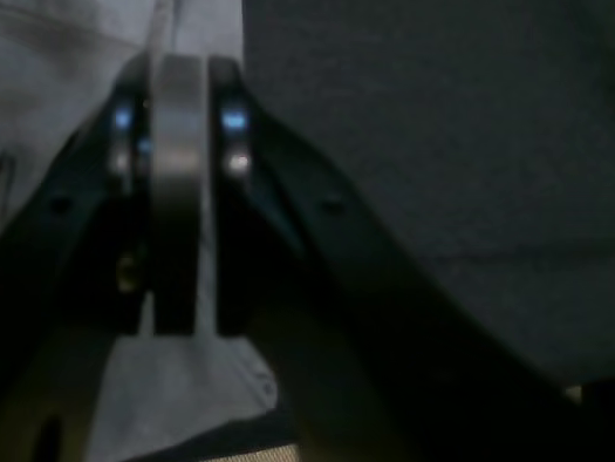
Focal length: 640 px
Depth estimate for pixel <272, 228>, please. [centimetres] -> 8.3 centimetres
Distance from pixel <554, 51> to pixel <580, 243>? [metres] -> 0.069 metres
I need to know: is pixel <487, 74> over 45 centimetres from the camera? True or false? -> false
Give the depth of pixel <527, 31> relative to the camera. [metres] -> 0.222 metres
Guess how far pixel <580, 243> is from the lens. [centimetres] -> 24.9 centimetres
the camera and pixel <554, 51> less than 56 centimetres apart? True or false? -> true
